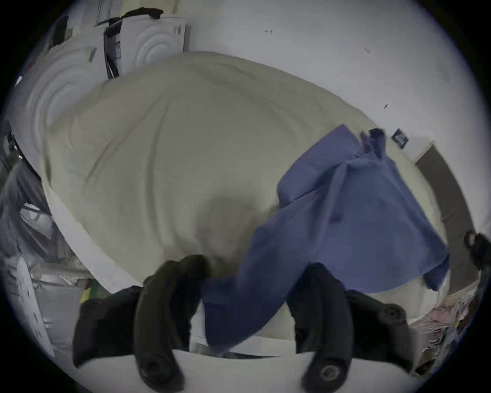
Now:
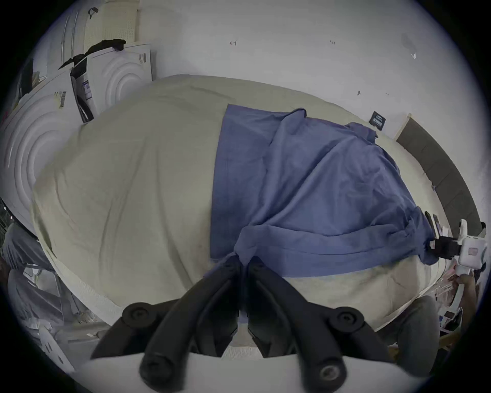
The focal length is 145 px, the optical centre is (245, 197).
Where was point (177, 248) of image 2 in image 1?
[157, 184]
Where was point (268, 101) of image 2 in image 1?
[292, 88]
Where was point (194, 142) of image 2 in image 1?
[207, 102]
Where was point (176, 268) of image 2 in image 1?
[149, 204]
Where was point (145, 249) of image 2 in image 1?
[126, 181]
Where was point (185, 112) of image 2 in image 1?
[206, 79]
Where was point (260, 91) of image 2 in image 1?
[286, 79]
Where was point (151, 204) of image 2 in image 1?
[148, 143]
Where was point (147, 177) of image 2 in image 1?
[152, 122]
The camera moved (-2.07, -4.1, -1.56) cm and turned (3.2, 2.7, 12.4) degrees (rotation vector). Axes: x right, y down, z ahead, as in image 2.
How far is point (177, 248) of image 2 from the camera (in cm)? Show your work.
Same point in image 1: (157, 184)
Lens distortion: too large to triangulate
Depth ≈ 14.0 cm
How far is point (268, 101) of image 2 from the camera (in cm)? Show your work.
Same point in image 1: (292, 88)
Lens distortion: too large to triangulate
Depth ≈ 43.7 cm
